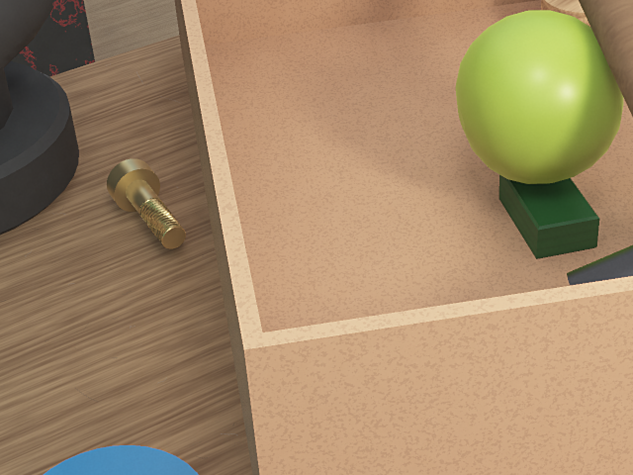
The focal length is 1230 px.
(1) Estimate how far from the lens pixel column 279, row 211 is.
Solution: 567 millimetres
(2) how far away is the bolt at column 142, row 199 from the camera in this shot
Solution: 557 millimetres
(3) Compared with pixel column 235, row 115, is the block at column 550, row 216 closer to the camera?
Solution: Yep
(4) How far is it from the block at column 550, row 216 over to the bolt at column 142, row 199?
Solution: 181 millimetres
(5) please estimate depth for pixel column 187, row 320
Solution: 513 millimetres
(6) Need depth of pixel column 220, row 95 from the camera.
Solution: 655 millimetres
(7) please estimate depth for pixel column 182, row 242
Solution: 544 millimetres
